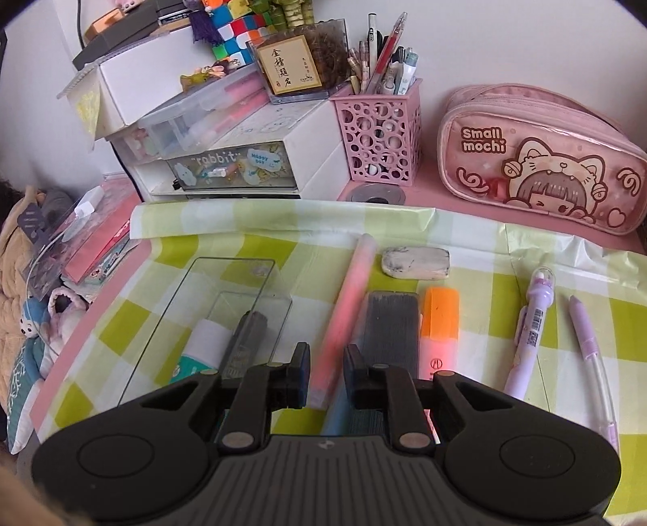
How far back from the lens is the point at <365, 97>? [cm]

22.6 centimetres.

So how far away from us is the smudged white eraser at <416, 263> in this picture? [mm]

210 millimetres.

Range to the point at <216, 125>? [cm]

22.6 centimetres.

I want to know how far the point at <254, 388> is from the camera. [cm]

7.9 centimetres.

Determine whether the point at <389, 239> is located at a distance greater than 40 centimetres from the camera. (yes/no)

No.

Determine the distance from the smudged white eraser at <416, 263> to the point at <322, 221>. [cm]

8.4 centimetres.

